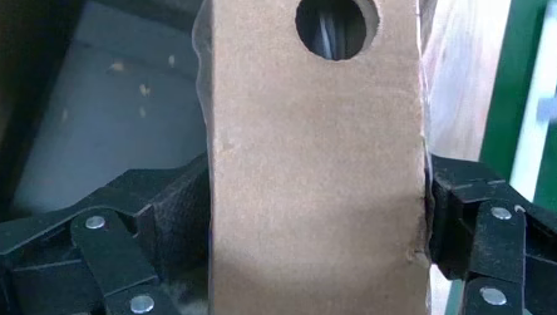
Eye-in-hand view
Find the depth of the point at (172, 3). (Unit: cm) About 45.2 cm
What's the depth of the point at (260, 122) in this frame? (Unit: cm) About 12.8 cm
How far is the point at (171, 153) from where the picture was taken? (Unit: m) About 0.533 m
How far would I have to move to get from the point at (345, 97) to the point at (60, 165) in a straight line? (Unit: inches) About 17.5 in
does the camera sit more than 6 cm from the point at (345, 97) Yes
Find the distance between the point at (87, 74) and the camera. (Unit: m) About 0.515 m
